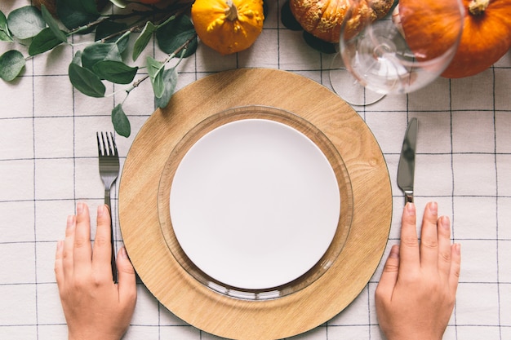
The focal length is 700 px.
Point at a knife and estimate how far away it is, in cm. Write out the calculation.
Location: (408, 161)
Edge pixels: (405, 203), (411, 118)
Span in the image = √((411 - 405)² + (203 - 118)²) = 85 px
Physical span ≈ 10.6 cm
Distance from the camera = focal length × physical span / span in the image = 700 × 10.6 / 85 = 87.3 cm
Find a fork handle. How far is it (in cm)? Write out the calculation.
Location: (111, 235)
Edge pixels: (106, 188), (115, 282)
Span in the image = √((115 - 106)² + (282 - 188)²) = 94 px
Physical span ≈ 11.8 cm
Distance from the camera = focal length × physical span / span in the image = 700 × 11.8 / 94 = 87.9 cm
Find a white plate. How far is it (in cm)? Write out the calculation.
Location: (255, 204)
Edge pixels: (215, 129), (292, 279)
Span in the image = √((292 - 215)² + (279 - 129)²) = 169 px
Physical span ≈ 20.5 cm
Distance from the camera = focal length × physical span / span in the image = 700 × 20.5 / 169 = 84.9 cm
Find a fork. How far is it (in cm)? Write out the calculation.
Location: (108, 178)
Edge pixels: (105, 132), (115, 282)
Span in the image = √((115 - 105)² + (282 - 132)²) = 150 px
Physical span ≈ 18.8 cm
Distance from the camera = focal length × physical span / span in the image = 700 × 18.8 / 150 = 87.7 cm
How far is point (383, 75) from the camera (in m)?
0.78
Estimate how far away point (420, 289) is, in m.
0.88
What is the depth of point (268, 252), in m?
0.86
